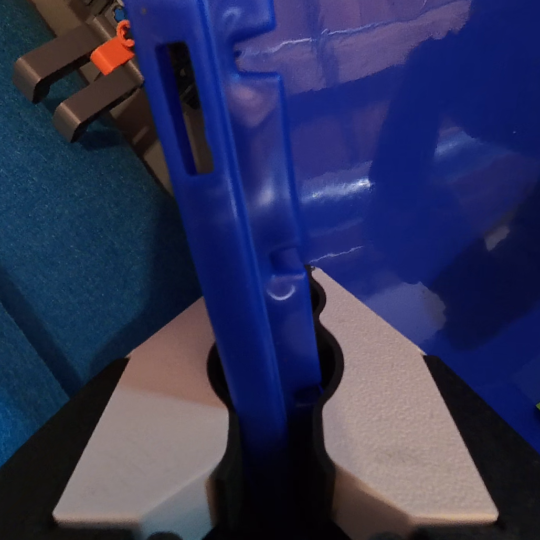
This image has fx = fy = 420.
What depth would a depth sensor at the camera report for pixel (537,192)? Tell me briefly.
About 18 cm from the camera.
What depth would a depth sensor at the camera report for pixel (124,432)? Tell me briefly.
About 7 cm from the camera.
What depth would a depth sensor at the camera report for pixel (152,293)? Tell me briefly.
About 18 cm from the camera.
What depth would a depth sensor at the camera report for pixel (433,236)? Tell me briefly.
About 19 cm from the camera.
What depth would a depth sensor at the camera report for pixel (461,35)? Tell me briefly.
About 16 cm from the camera.
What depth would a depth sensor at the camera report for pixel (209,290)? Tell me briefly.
About 7 cm from the camera.
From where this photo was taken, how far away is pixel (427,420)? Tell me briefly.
About 7 cm from the camera.
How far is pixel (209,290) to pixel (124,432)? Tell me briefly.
That's roughly 3 cm.
